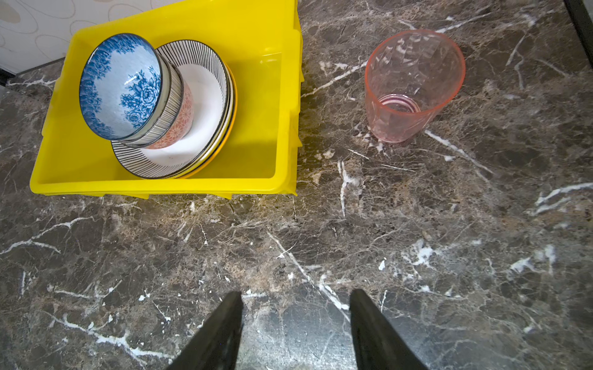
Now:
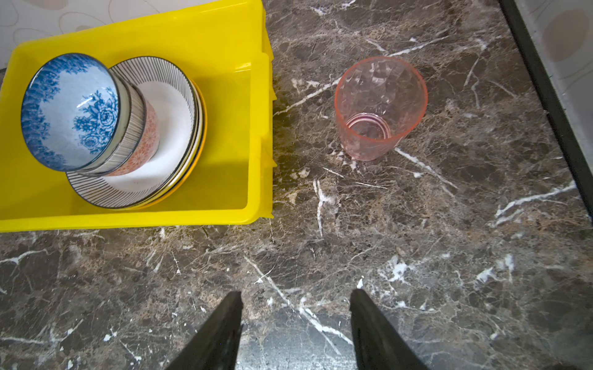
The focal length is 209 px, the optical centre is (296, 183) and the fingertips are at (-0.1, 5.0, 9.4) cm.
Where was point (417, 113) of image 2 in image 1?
[450, 91]
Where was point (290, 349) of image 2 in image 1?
[309, 323]
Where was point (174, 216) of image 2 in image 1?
[205, 184]
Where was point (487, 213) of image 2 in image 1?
[526, 200]
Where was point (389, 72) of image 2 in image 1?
[422, 52]
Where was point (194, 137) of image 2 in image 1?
[225, 115]
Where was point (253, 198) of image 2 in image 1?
[281, 167]
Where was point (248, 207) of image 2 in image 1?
[276, 177]
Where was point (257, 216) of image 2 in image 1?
[283, 186]
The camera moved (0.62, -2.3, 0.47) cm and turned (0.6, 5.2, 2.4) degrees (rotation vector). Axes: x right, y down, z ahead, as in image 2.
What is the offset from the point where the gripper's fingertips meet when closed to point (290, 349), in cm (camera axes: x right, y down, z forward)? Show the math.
Match in image 1: (309, 323)
Lens distortion: small
Corrected for the turn = (309, 323) rotated by (-0.6, -5.2, -2.4) degrees = (296, 326)
Parallax in y = 326 - 349 = -23 px
Pixels from centre = 326 - 183 = 143 px
Depth = (focal length * move down - pixels from centre * move ahead) / parallax = (209 * (-2.3) - 143 * 0.47) / (-23) = (-480.7 - 67.21) / (-23) = -547.91 / (-23) = 23.8 cm
Right of the camera ~ -0.6 cm
Down from the camera ~ 17.8 cm
From the fingertips = (right, down, depth) - fingertips = (-0.6, 17.8, 23.8) - (-0.1, 5.0, 9.4) = (-0.5, 12.8, 14.4) cm
Is that point where the fingertips would close? no
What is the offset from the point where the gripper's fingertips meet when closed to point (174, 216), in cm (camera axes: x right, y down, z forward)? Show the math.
Match in image 1: (205, 184)
Lens distortion: small
Corrected for the turn = (205, 184) rotated by (-0.6, -5.2, -2.4) degrees = (182, 191)
Parallax in y = 191 - 216 = -25 px
Pixels from centre = 191 - 183 = 8 px
Depth = (focal length * move down - pixels from centre * move ahead) / parallax = (209 * (-2.3) - 8 * 0.47) / (-25) = (-480.7 - 3.76) / (-25) = -484.46 / (-25) = 19.4 cm
Right of the camera ~ -11.3 cm
Down from the camera ~ 2.9 cm
From the fingertips = (right, down, depth) - fingertips = (-11.3, 2.9, 19.4) - (-0.1, 5.0, 9.4) = (-11.2, -2.1, 10.0) cm
Is that point where the fingertips would close? no
